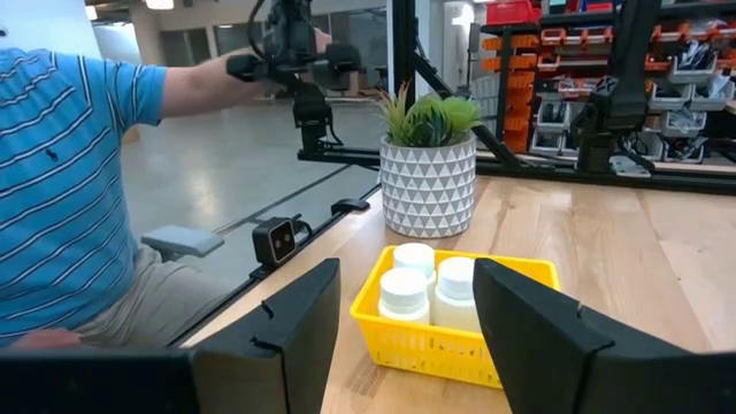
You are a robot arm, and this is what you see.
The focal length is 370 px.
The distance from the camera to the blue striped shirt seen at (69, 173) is 46.6cm.
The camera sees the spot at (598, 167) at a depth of 66.2cm.
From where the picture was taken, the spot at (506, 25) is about 246.0cm away.
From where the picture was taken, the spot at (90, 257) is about 50.2cm away.
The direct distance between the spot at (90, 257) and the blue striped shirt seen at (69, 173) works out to 11.6cm.
